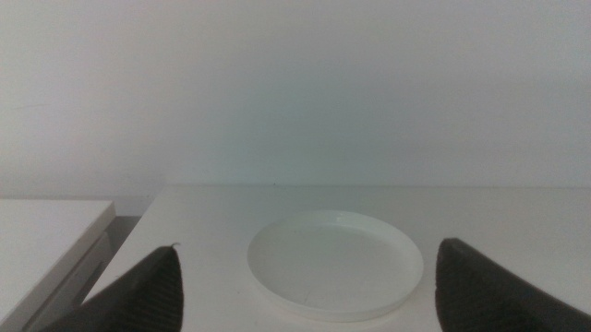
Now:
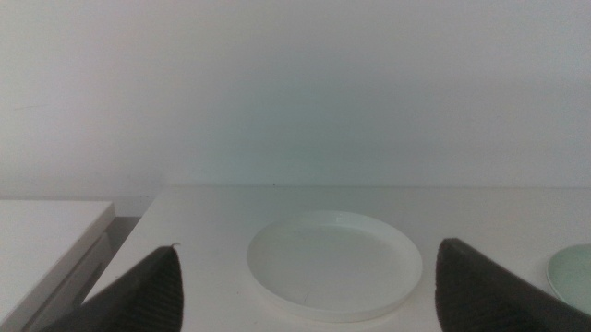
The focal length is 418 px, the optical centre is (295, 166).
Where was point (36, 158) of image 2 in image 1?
[36, 157]
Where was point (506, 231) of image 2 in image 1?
[506, 231]
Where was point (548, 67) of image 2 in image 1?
[549, 68]
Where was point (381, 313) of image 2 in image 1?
[382, 313]
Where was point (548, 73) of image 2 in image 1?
[549, 73]
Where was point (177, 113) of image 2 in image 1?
[178, 113]
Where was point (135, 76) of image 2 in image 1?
[135, 75]
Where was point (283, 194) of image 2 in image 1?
[284, 193]
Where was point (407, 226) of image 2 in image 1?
[408, 226]
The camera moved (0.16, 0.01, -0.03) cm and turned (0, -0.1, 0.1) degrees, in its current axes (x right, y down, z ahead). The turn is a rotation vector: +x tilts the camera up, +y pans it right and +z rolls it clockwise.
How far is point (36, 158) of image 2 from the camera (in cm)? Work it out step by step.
Match in image 1: (36, 157)
Lens distortion: small
Without the rotation = (36, 157) rotated by (0, 0.1, -0.1) degrees = (37, 157)
Shift in x = 37 - 36 = 1 px, too small to triangulate
Estimated depth ≈ 64.4 cm
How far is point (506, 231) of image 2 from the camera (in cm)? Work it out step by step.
Match in image 1: (506, 231)
Lens distortion: small
Without the rotation = (506, 231) rotated by (0, 0.1, -0.1) degrees = (507, 231)
Shift in x = 507 - 506 = 1 px, too small to triangulate
Estimated depth ≈ 53.7 cm
